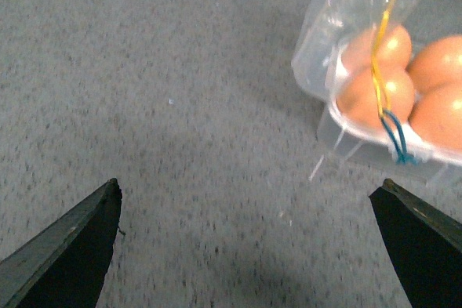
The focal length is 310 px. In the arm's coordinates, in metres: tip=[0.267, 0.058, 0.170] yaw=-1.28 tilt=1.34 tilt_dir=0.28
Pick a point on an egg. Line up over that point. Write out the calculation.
Egg: pixel (439, 119)
Where the gripper would land: (229, 285)
Offset right in the image: about 0.117 m
Offset up in the image: about 0.069 m
Image right, in the arm's axes = (cos(yaw), sin(yaw)) = (cos(-1.28), sin(-1.28)) = (0.287, -0.958)
Image up, in the arm's axes = (-sin(yaw), cos(yaw)) = (0.958, 0.287)
Move = offset right * image right + offset up * image up = 0.117 * (0.287, -0.958) + 0.069 * (0.958, 0.287) = (0.100, -0.092) m
Goal = tip + move = (0.267, 0.058) + (0.100, -0.092) = (0.367, -0.034) m
Distance to move = sqrt(0.100^2 + (-0.092)^2) = 0.136 m
Already lined up (within 0.02 m)? 0.136 >= 0.02, so no
